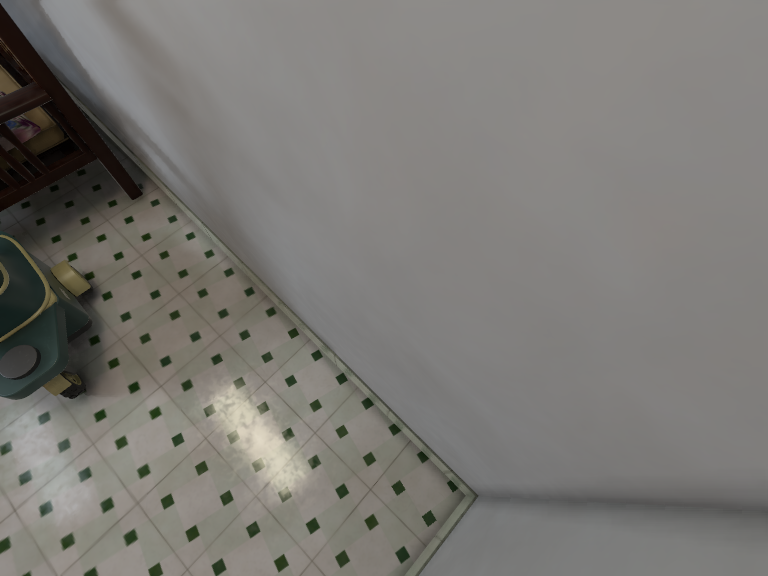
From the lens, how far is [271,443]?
4.269ft

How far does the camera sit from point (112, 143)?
186.0 centimetres

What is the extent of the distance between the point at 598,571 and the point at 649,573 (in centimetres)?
8.1

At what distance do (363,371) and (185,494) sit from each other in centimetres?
67.5

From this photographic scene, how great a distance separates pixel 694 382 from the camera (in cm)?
28.9

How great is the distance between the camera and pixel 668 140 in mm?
199

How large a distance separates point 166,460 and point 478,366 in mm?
1175

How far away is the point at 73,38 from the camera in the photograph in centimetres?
105.6

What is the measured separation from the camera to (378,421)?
4.414 ft

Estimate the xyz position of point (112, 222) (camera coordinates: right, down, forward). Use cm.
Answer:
(-113.2, -27.3, 166.3)

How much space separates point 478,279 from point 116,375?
4.743 feet

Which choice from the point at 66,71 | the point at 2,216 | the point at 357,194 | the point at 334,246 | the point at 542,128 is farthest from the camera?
the point at 2,216

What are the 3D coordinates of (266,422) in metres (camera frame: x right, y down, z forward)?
(-0.392, 0.448, 1.330)

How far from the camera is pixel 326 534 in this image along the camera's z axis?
3.915ft

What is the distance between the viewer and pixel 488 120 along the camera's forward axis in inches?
10.59

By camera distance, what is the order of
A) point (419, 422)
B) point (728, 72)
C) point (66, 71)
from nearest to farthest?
point (728, 72) < point (419, 422) < point (66, 71)

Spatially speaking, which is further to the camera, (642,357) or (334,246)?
(334,246)

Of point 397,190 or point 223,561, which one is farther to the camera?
point 223,561

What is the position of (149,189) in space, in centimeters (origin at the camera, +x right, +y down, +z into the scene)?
(-102.8, -43.2, 174.8)

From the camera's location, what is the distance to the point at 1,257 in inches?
47.44

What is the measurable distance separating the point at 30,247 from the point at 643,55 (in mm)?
2084

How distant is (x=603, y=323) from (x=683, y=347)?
54 millimetres

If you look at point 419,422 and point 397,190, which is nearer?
point 397,190
